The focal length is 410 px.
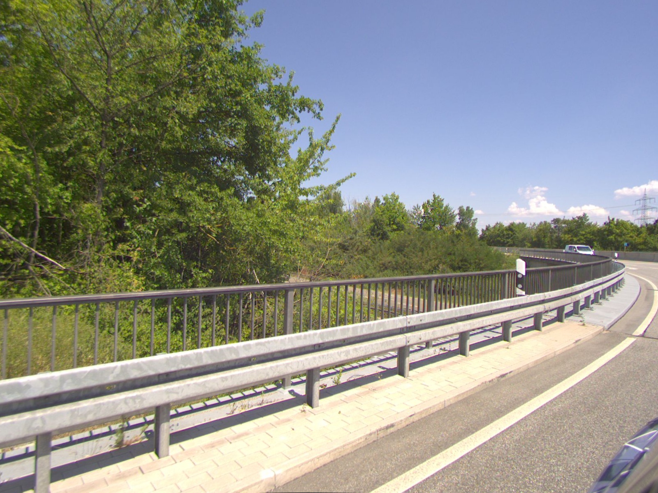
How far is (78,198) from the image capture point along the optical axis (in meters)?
7.41

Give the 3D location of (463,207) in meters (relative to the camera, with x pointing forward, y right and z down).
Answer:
(70.62, 22.89, -6.36)

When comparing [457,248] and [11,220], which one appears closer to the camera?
[11,220]

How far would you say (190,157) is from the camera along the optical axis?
11.0 m

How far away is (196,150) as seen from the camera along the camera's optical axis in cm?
1167

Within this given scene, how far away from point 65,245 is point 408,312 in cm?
3505

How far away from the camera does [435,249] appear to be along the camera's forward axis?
69402mm

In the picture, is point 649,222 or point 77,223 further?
point 649,222

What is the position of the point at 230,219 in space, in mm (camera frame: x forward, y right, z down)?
(7761, -1894, -507)

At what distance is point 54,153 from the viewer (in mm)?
9230

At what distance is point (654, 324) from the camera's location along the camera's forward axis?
8.68 meters

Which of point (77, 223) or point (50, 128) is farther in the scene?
point (50, 128)

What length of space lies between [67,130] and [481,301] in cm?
876

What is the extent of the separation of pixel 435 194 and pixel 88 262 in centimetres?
7766

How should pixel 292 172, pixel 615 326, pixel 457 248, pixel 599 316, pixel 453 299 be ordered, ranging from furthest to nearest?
pixel 457 248 → pixel 292 172 → pixel 599 316 → pixel 615 326 → pixel 453 299

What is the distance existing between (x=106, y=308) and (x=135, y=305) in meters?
1.23

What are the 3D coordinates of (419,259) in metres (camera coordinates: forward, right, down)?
(68.28, 14.89, 2.12)

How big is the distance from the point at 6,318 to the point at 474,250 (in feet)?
220

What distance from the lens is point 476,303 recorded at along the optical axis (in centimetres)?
660

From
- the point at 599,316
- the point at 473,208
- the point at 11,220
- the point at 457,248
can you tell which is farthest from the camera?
the point at 473,208

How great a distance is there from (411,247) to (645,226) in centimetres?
4489

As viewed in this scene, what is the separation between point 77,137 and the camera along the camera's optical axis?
29.1ft

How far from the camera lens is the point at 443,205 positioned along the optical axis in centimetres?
8098
